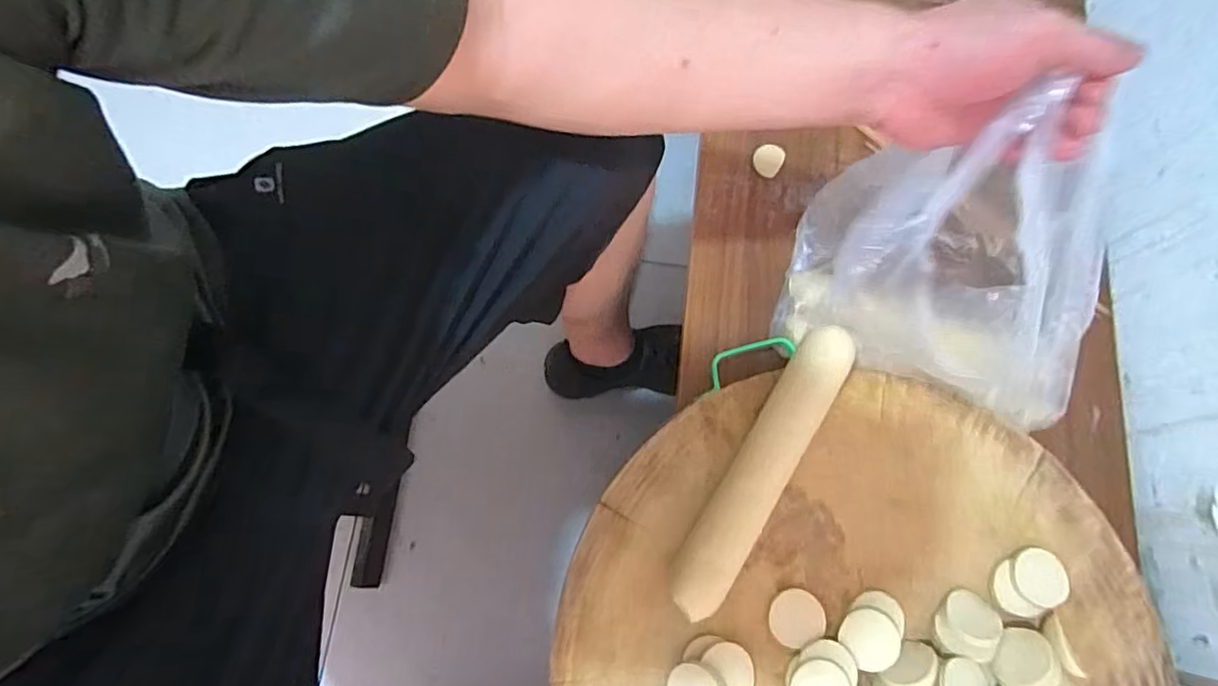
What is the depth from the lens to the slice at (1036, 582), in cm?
47.4
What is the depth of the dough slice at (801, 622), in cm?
46.5
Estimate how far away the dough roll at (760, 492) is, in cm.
47.8
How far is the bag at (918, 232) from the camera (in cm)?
45.6
